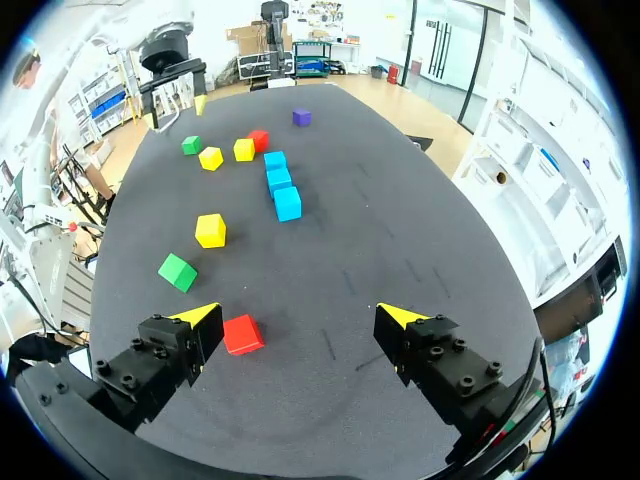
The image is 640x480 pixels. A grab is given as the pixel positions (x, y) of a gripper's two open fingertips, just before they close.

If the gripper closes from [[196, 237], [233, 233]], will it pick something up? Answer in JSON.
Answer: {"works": true}

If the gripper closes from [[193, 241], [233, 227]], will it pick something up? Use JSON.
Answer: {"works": true}

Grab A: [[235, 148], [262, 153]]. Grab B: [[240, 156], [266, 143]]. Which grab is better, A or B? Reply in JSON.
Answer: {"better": "A", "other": "too_narrow"}

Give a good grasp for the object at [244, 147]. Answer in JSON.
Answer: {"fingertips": [[234, 160], [271, 140]]}

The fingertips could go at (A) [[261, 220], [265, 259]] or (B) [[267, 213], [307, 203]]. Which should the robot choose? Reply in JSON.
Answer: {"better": "B", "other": "misses"}

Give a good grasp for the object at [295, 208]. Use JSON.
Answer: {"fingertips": [[268, 213], [306, 204]]}

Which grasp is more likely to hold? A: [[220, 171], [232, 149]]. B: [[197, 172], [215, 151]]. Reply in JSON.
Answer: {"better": "B", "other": "slips"}

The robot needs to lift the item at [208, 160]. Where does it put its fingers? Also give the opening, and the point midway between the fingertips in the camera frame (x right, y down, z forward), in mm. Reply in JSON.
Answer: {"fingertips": [[198, 172], [229, 154]], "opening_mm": 69, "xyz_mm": [-166, -125, 341]}

